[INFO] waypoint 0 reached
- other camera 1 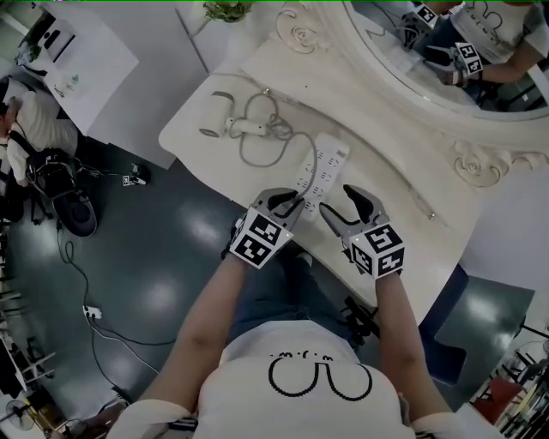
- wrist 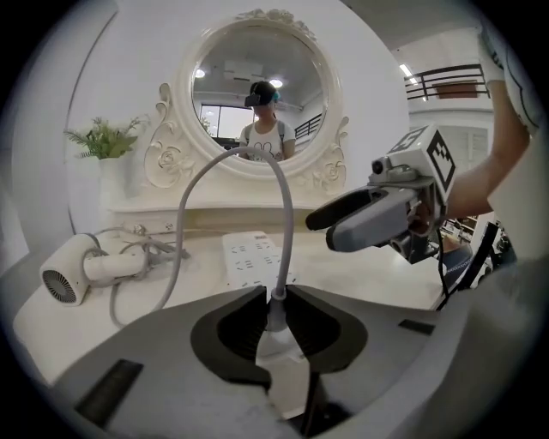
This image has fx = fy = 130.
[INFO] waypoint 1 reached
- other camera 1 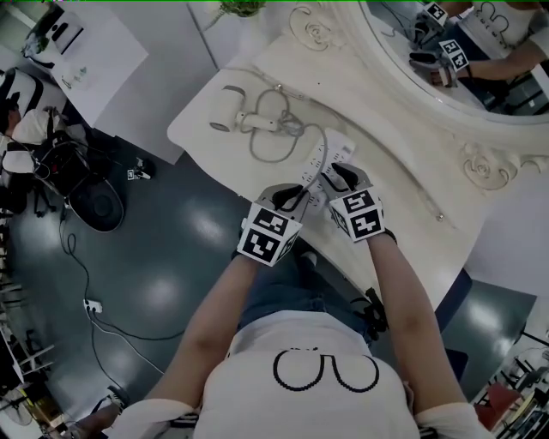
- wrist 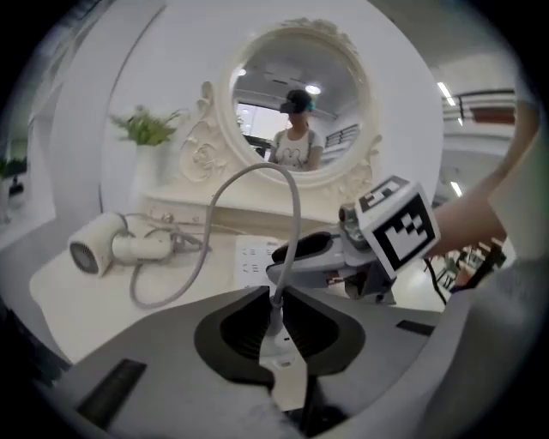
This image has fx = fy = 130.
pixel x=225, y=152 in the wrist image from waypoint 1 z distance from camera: 33.1 centimetres
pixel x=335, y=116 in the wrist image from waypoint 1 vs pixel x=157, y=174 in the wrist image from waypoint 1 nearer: pixel x=157, y=174 in the wrist image from waypoint 1
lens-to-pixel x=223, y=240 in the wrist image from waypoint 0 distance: 23.5 centimetres
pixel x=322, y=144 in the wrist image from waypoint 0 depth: 38.2 centimetres
